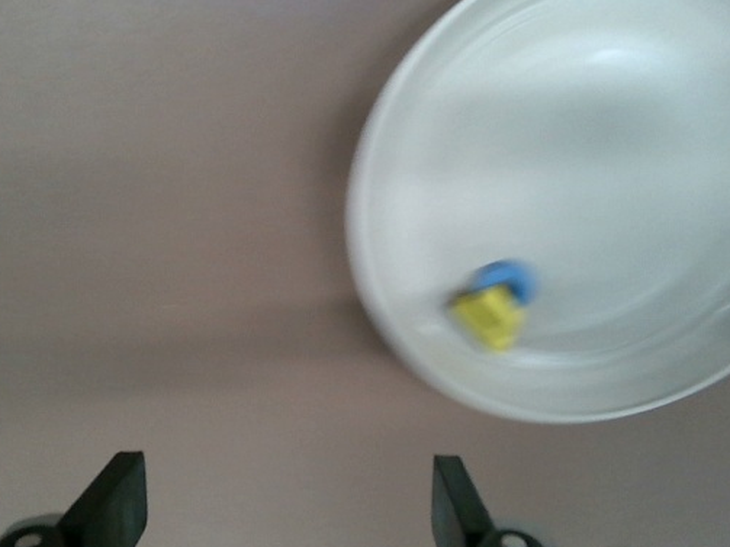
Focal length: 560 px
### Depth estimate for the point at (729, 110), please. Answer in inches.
9.1 in

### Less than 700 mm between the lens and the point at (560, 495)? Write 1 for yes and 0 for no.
1

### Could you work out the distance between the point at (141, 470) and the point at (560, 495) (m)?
0.246 m

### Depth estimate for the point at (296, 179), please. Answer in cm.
24.6 cm

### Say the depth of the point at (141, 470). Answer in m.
0.149 m

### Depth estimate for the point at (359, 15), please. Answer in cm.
22.2 cm

